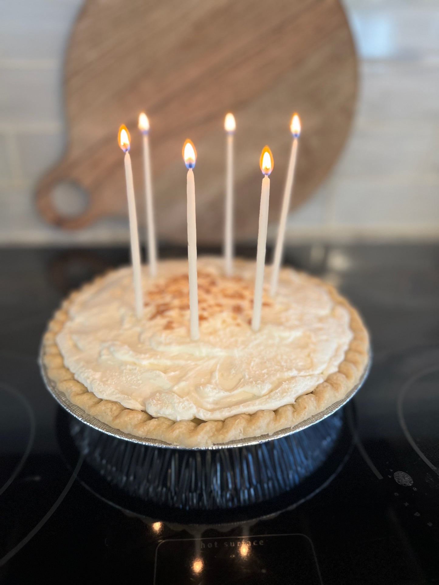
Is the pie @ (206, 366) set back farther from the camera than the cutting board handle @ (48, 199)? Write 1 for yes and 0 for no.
0

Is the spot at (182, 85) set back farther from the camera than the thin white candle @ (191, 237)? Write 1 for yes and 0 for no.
1

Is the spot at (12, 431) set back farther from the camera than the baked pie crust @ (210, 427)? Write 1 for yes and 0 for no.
1

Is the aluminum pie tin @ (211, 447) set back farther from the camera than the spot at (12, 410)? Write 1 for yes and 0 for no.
0

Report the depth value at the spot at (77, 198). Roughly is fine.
718 millimeters

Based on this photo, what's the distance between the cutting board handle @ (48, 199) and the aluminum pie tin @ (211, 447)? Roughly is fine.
399 millimeters

